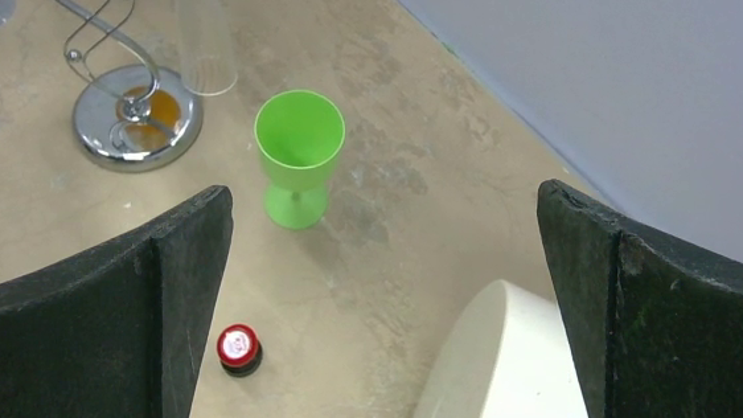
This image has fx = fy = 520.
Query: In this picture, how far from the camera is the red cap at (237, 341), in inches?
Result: Around 18.1 in
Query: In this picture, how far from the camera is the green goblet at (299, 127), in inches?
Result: Around 20.9 in
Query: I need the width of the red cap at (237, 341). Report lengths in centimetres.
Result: Around 3.6 cm
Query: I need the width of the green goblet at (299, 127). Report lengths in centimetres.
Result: Around 6.8 cm
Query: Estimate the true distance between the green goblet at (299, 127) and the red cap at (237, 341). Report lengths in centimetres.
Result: Around 20.9 cm
